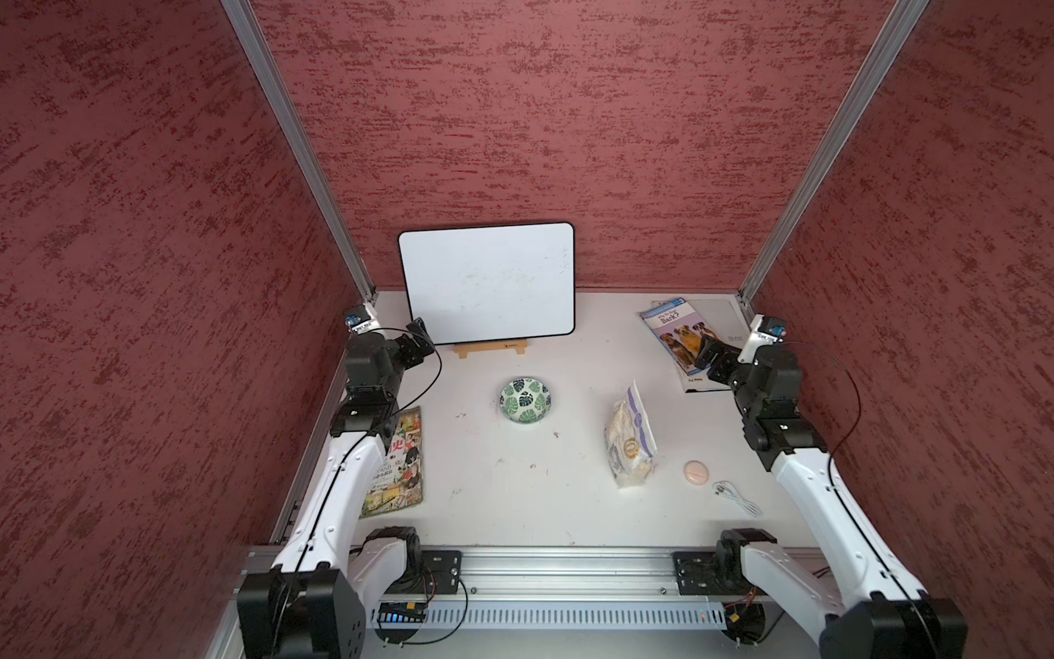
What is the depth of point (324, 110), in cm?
86.4
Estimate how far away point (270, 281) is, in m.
0.826
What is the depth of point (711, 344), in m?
0.715
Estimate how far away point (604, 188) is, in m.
0.998
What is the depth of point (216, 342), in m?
0.688
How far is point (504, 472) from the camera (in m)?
0.883
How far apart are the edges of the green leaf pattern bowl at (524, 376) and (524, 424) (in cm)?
11.3
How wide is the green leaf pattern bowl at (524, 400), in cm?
12.6
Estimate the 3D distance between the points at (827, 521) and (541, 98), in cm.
86.6
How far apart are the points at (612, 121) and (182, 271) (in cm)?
84.3
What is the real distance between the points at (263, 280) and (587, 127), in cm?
75.6
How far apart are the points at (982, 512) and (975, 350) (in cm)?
24.6
